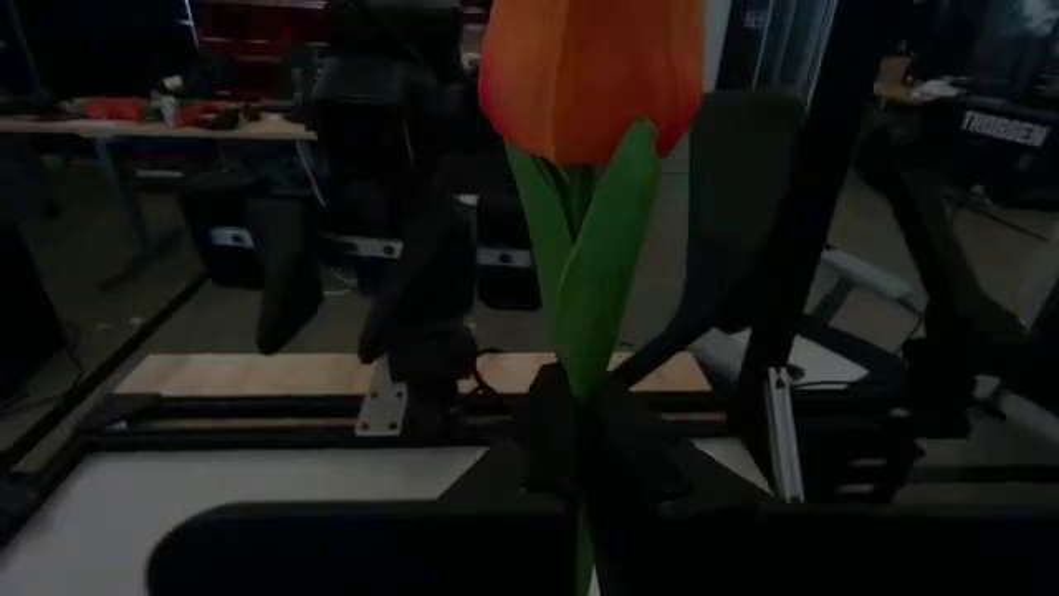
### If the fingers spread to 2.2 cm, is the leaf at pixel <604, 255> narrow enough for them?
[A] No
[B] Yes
[B] Yes

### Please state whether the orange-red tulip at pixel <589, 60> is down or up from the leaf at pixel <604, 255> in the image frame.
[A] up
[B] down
[A] up

